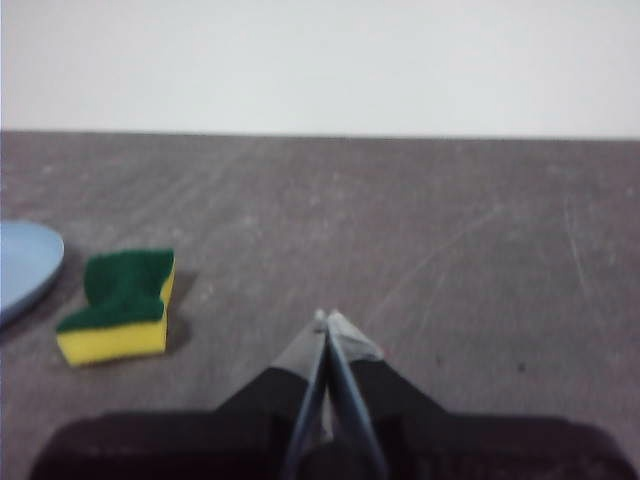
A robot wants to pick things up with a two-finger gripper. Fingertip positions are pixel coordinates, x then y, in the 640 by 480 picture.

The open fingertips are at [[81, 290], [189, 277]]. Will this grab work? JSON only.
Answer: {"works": true}

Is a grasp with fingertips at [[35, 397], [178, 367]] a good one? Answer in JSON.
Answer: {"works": false, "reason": "slips"}

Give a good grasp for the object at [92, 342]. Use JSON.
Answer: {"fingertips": [[75, 301], [184, 294]]}

